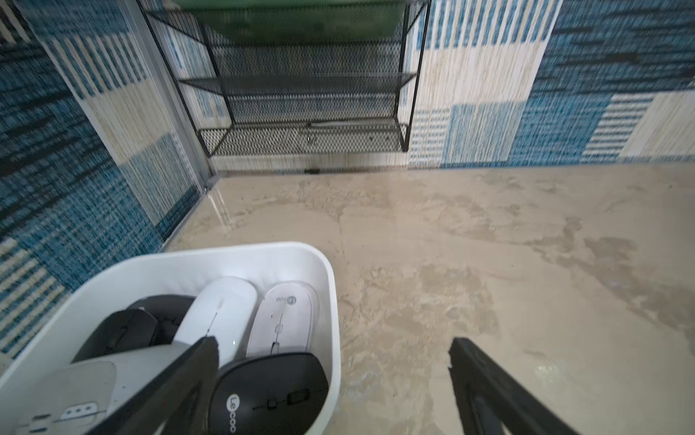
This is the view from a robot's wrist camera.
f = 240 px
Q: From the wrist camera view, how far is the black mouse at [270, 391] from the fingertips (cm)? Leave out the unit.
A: 12
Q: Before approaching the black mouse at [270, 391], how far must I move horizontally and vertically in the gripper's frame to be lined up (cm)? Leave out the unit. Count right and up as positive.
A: [-5, -10]
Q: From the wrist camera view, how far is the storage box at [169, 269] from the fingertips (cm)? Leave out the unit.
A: 24
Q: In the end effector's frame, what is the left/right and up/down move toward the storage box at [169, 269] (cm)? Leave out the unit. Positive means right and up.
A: [-18, -8]
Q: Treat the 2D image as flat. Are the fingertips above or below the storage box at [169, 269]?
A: below
